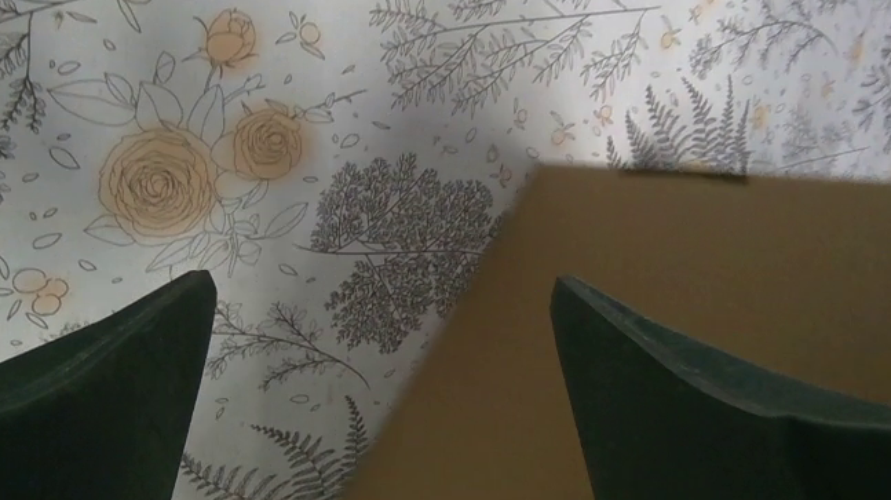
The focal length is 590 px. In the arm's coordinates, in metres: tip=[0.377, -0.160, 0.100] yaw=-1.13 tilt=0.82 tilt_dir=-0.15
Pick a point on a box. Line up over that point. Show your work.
Box: at (806, 273)
Going straight down, the gripper lands at: (265, 213)
Gap right in the picture ≈ 0.123 m
Gap up in the picture ≈ -0.006 m
Picture right, in the arm's axes = (cos(yaw), sin(yaw)) = (cos(-1.13), sin(-1.13)) = (0.427, -0.904)
Picture up, in the arm's axes = (-sin(yaw), cos(yaw)) = (0.904, 0.427)
Move = gap right · picture right + gap up · picture up = 0.123 · (0.427, -0.904) + (-0.006) · (0.904, 0.427) = (0.047, -0.114) m
New position = tip + move = (0.377, -0.160) + (0.047, -0.114) = (0.424, -0.274) m
Length of the move = √(0.047² + (-0.114)²) = 0.123 m
Lined up before moving (within 0.02 m)? 0.123 ≥ 0.02, so no
